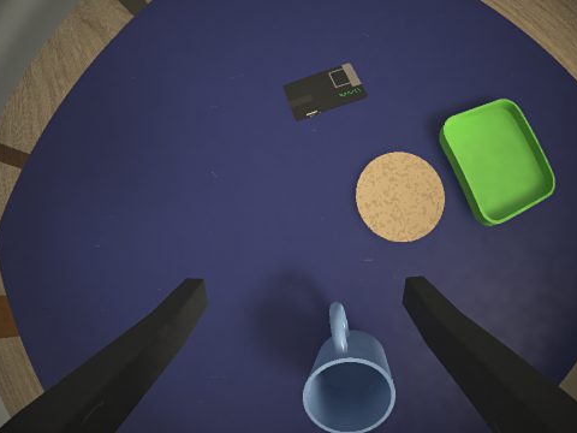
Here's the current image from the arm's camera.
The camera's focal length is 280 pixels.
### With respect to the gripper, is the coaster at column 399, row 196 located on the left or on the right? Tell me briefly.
In this image, the coaster at column 399, row 196 sits on the gripper's right.

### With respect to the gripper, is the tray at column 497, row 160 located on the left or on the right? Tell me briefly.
In this image, the tray at column 497, row 160 sits on the gripper's right.

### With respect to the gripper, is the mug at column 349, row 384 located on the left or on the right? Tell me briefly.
In this image, the mug at column 349, row 384 sits on the gripper's right.

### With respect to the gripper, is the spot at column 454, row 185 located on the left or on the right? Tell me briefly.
In this image, the spot at column 454, row 185 sits on the gripper's right.

